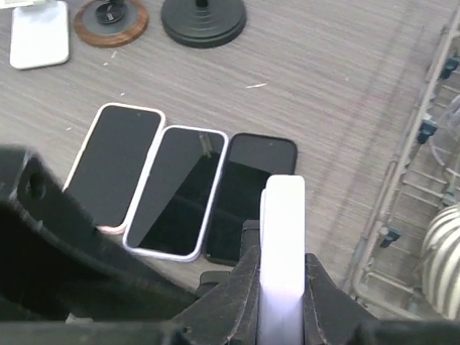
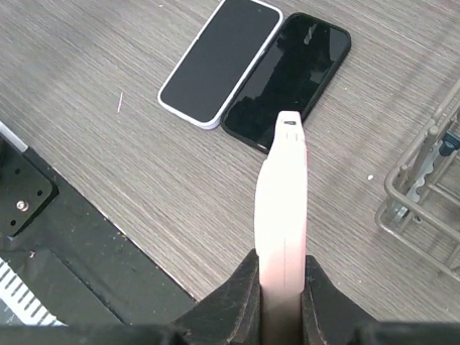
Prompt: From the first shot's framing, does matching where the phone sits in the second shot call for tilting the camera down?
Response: Yes

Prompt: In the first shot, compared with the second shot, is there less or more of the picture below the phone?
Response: Less

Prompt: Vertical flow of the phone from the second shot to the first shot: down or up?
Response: Down

